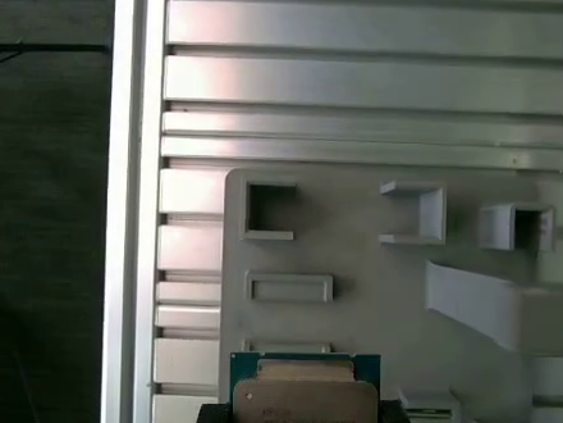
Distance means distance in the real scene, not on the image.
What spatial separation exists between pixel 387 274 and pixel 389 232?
0.029 metres

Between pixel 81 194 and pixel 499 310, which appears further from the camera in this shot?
pixel 81 194

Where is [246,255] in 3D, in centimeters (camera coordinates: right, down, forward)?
(-2.4, 3.1, 35.0)

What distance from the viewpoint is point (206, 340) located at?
1.168ft

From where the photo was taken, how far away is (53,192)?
1204 millimetres

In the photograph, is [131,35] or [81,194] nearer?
[131,35]

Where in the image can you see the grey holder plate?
(379, 298)

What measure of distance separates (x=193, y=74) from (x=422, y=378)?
266 millimetres

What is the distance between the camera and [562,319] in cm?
21.2

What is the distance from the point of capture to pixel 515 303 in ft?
0.701

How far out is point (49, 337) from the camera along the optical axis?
118.6 centimetres

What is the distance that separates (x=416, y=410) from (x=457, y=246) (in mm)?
113

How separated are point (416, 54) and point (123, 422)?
1.097 ft

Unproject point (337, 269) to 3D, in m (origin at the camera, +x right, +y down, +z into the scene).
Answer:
(0.038, 0.040, 0.351)

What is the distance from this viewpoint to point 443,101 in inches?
14.25

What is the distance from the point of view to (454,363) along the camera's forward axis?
13.79 inches

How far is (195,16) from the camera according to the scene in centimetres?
36.2
